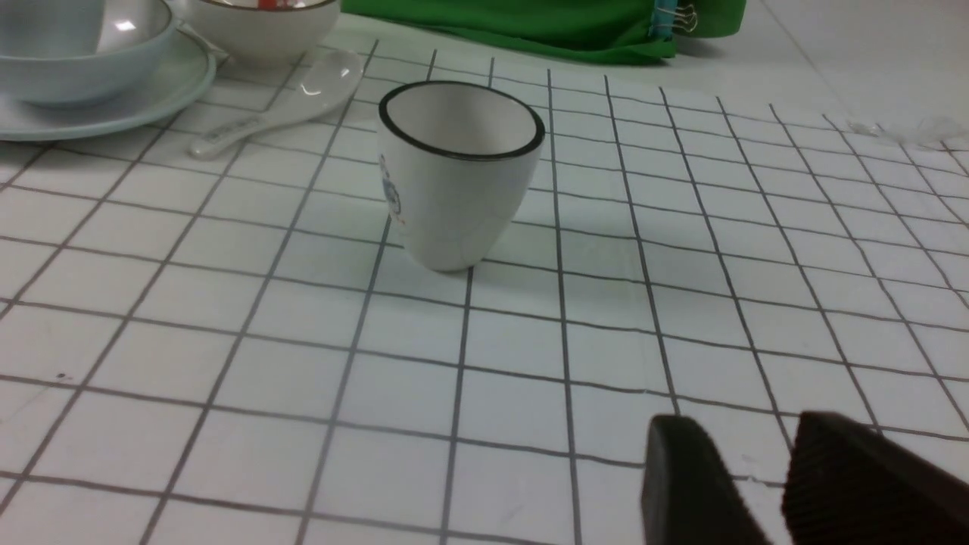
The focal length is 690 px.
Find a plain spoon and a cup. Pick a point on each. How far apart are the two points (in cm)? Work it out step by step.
Plain spoon: at (334, 76), depth ≈ 45.3 cm
Cup: at (459, 131), depth ≈ 35.1 cm
Offset across the image ≈ 10.5 cm
Depth offset = 45.3 − 35.1 = 10.2 cm
Straight-line distance = √(offset across the image² + depth offset²) = √(10.5² + 10.2²) = 14.6 cm
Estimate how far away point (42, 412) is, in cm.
25.3
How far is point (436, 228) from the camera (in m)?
0.32
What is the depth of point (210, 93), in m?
0.45
